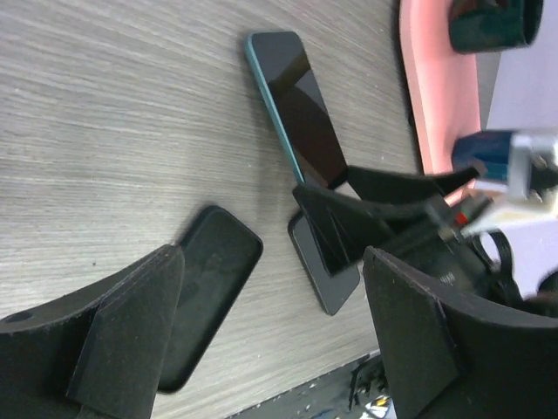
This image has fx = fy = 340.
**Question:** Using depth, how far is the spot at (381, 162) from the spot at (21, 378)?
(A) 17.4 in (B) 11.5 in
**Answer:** A

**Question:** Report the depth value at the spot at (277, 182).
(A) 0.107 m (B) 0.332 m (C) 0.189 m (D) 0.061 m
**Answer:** B

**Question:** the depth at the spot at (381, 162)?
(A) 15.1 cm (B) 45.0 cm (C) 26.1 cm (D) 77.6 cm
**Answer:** B

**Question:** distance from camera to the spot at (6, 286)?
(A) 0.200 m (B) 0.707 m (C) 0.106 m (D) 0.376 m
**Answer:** A

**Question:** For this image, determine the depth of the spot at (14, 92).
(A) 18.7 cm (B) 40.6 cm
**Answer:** A

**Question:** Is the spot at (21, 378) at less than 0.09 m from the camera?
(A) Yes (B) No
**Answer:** A

